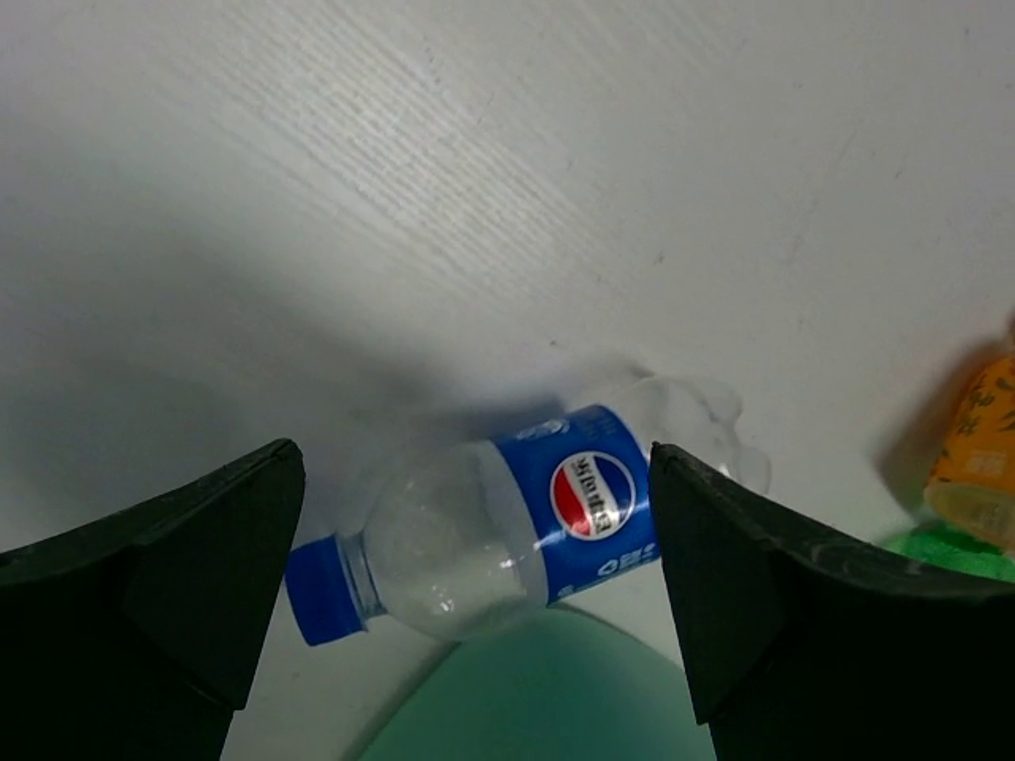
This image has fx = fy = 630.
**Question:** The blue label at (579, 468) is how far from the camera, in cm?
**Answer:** 19.1 centimetres

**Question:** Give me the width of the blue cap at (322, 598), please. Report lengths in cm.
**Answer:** 1.7 centimetres

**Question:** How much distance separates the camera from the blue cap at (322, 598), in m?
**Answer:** 0.183 metres

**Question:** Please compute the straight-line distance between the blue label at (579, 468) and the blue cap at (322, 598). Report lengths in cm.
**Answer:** 8.6 centimetres

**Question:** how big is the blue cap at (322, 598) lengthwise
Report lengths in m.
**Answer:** 0.029 metres

